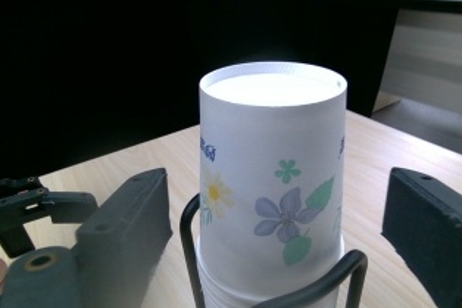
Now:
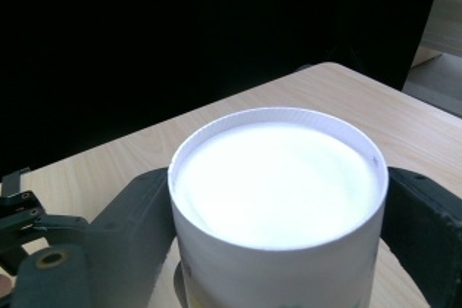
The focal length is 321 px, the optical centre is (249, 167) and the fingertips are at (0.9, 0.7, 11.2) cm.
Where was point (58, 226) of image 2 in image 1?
[65, 199]
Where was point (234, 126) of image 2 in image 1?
[233, 75]
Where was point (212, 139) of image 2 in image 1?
[217, 83]
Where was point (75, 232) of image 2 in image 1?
[82, 204]
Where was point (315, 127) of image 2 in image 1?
[297, 78]
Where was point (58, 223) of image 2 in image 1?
[65, 197]
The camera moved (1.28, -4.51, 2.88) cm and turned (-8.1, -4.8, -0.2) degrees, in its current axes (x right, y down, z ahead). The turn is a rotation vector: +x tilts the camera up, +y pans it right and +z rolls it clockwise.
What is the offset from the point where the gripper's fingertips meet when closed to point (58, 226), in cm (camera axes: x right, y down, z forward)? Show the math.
In image 1: (65, 199)
Lens distortion: small
Without the rotation = (65, 199) rotated by (8.1, 4.8, 0.2) degrees = (100, 153)
Parallax in y = 153 - 226 = -73 px
Pixels from centre = 153 - 167 = -14 px
Depth = (focal length * move down - pixels from centre * move ahead) / parallax = (321 * (-4.51) - (-14) * 2.88) / (-73) = (-1447.71 - (-40.32)) / (-73) = -1407.39 / (-73) = 19.3 cm
Right of the camera = (x - centre x) * depth / focal length = (58 - 249) * 19.3 / 321 = -11.5 cm
Down from the camera = (y - centre y) * depth / focal length = (226 - 167) * 19.3 / 321 = 3.5 cm
Offset = (right, down, depth) - fingertips = (-11.5, 3.5, 19.3) - (0.9, 0.7, 11.2) = (-12.4, 2.8, 8.1) cm
Would the fingertips close on that exact spot? no
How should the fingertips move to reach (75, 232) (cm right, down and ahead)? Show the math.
In image 1: (82, 204)
Lens distortion: small
Without the rotation = (82, 204) rotated by (8.1, 4.8, 0.2) degrees = (116, 157)
Parallax in y = 157 - 232 = -75 px
Pixels from centre = 157 - 167 = -10 px
Depth = (focal length * move down - pixels from centre * move ahead) / parallax = (321 * (-4.51) - (-10) * 2.88) / (-75) = (-1447.71 - (-28.8)) / (-75) = -1418.91 / (-75) = 18.9 cm
Right of the camera = (x - centre x) * depth / focal length = (75 - 249) * 18.9 / 321 = -10.2 cm
Down from the camera = (y - centre y) * depth / focal length = (232 - 167) * 18.9 / 321 = 3.8 cm
Offset = (right, down, depth) - fingertips = (-10.2, 3.8, 18.9) - (0.9, 0.7, 11.2) = (-11.1, 3.1, 7.7) cm
Would the fingertips close on that exact spot? no
